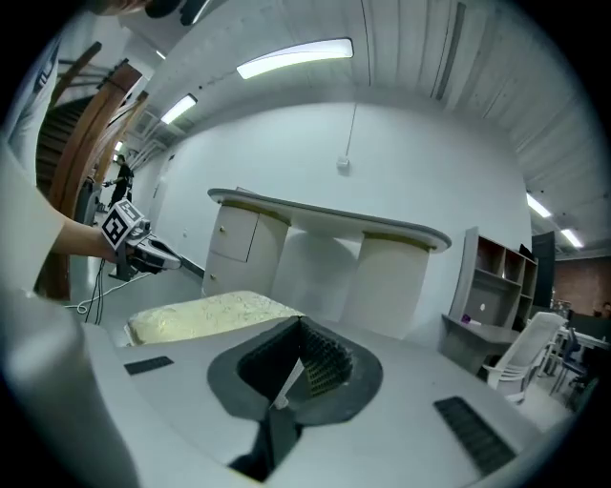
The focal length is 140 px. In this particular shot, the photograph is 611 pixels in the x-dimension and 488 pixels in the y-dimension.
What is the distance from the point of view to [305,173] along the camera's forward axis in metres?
1.100

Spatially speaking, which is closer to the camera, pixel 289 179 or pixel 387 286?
pixel 387 286

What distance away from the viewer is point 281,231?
2.332 ft

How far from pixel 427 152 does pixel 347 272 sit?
1155mm

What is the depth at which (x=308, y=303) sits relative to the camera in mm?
964

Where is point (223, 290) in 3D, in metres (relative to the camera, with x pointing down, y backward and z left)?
(0.210, -0.584, 0.362)

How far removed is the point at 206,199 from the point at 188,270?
2.778ft

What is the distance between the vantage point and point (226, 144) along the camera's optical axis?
1.501m

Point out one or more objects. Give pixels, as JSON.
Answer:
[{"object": "cushion", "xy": [200, 315]}]

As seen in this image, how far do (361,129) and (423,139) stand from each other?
0.540 meters

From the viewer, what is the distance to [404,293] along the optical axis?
0.403 m

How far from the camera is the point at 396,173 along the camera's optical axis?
2.910 ft

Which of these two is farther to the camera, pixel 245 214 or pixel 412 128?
pixel 412 128

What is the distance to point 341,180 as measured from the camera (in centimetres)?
100.7

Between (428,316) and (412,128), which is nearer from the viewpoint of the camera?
(428,316)

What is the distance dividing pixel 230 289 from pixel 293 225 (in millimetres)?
503

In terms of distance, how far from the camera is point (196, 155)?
5.715ft

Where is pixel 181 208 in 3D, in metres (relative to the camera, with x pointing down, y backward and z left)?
(-0.497, -1.632, 1.714)
